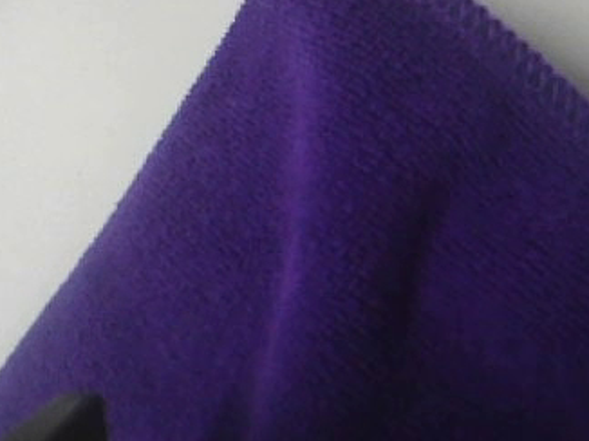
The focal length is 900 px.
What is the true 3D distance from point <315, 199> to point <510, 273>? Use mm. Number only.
30

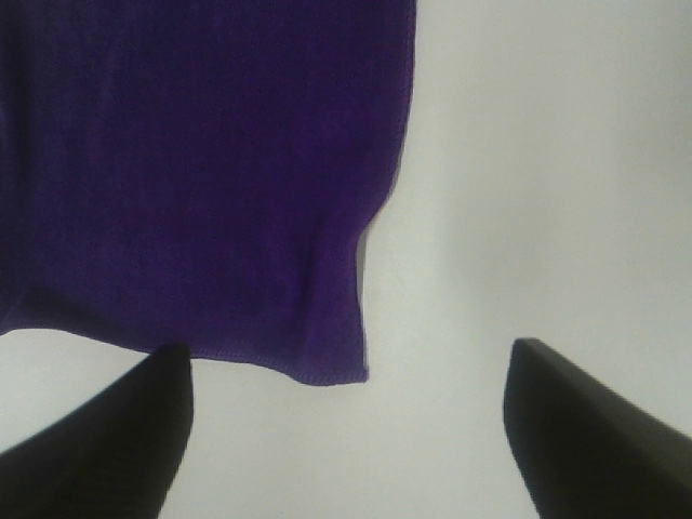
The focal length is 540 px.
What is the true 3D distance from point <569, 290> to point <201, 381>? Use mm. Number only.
185

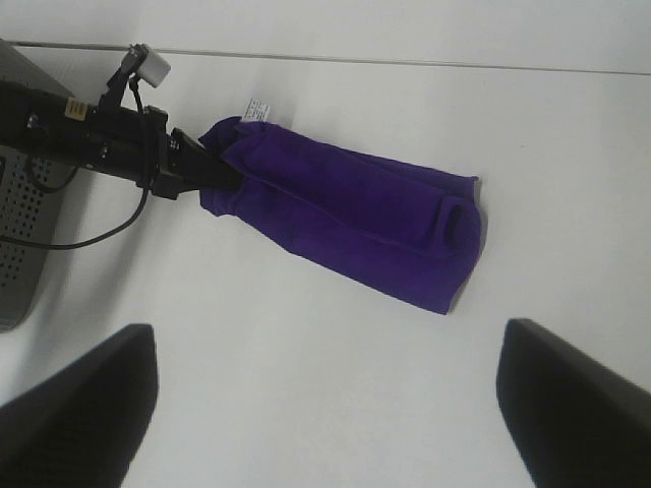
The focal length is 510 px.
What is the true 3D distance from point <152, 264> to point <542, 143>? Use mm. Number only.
440

